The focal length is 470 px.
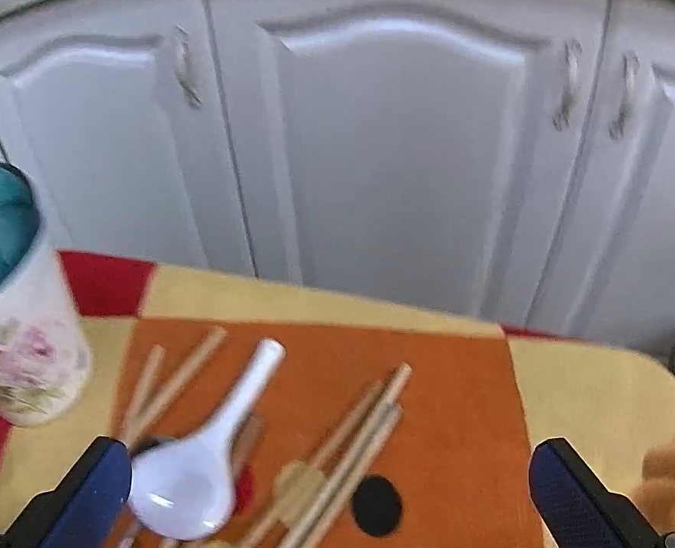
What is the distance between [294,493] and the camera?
0.231 meters

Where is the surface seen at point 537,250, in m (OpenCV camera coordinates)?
(0.281, -0.037, 0.625)

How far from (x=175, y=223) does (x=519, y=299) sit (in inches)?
21.73

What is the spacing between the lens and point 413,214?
2.062 feet

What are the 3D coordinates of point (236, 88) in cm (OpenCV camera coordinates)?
(-12.3, -23.1, 54.6)

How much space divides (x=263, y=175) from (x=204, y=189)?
99 millimetres

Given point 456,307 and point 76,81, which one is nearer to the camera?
point 76,81

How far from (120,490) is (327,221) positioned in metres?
0.585

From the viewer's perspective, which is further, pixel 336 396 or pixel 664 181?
pixel 664 181

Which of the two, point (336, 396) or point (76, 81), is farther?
point (76, 81)

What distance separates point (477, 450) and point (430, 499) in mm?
40

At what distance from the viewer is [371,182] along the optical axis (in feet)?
1.995

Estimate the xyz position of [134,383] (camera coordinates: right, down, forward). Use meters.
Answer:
(-0.135, 0.071, 0.288)

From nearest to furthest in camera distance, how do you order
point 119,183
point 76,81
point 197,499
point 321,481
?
1. point 197,499
2. point 321,481
3. point 76,81
4. point 119,183

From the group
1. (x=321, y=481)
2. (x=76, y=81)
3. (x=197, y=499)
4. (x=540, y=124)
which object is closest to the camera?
(x=197, y=499)

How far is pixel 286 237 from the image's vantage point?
704mm

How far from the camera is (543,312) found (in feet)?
2.302

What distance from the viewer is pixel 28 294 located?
0.218 metres

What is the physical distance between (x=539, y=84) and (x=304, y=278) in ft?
1.501

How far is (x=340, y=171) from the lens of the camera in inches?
23.81

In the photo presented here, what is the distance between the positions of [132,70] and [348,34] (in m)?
0.286

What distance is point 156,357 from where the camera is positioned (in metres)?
0.298

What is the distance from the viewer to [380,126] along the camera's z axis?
21.64 inches
